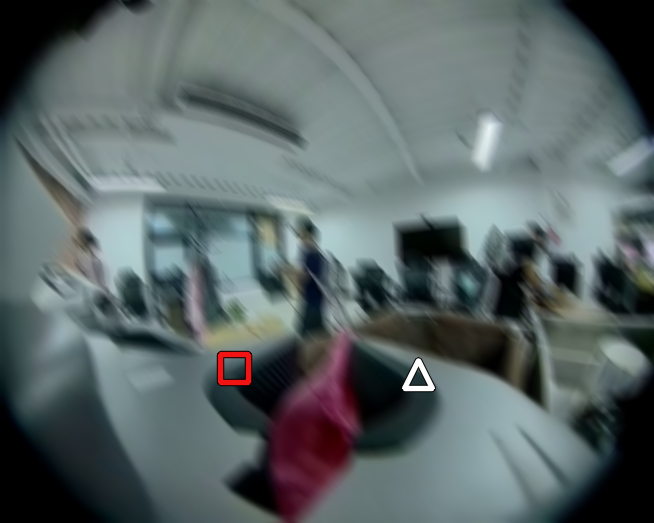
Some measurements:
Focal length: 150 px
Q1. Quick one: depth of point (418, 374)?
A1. 52 mm

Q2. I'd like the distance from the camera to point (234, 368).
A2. 53 mm

